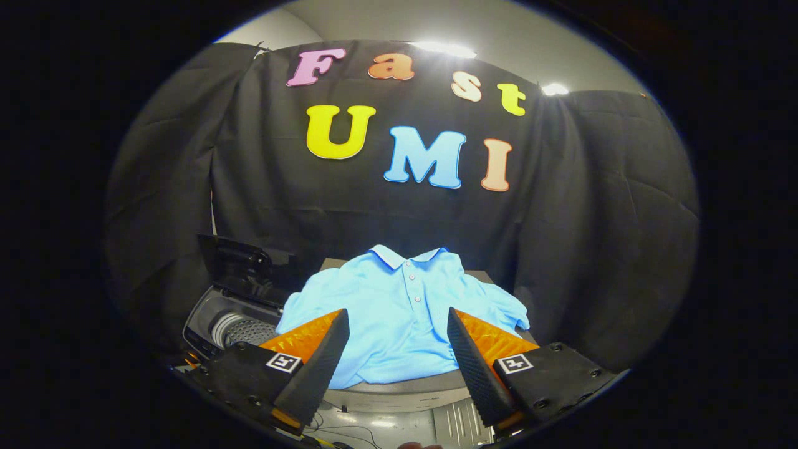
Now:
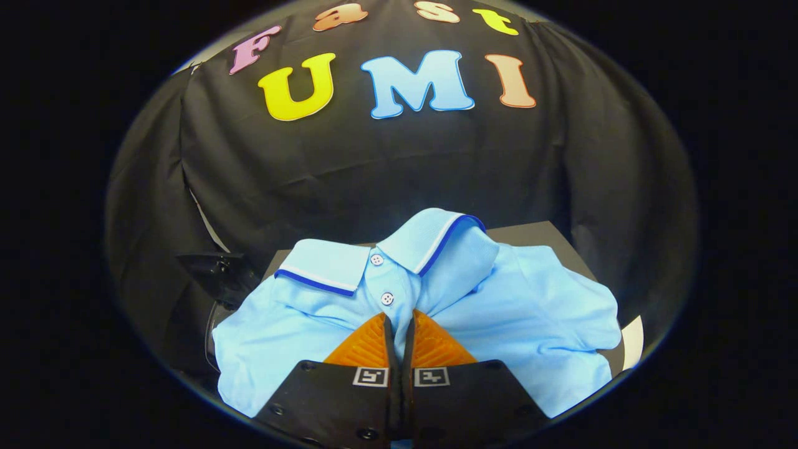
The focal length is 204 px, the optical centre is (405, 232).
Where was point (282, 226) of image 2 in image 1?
[281, 241]
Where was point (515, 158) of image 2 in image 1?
[480, 230]
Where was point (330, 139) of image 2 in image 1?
[347, 185]
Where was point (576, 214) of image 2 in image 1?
[520, 279]
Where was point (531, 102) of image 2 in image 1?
[505, 186]
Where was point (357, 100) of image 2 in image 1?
[378, 158]
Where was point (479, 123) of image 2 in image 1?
[461, 199]
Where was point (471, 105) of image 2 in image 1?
[458, 185]
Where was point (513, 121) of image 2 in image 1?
[488, 199]
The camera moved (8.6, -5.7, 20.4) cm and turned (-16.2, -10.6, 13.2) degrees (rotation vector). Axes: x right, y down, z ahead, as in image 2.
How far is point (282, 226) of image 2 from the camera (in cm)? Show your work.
In image 1: (281, 241)
Lens distortion: too large to triangulate
Depth by eye: about 79.4 cm
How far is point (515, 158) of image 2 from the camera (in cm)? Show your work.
In image 1: (480, 230)
Lens distortion: too large to triangulate
Depth by eye: about 67.2 cm
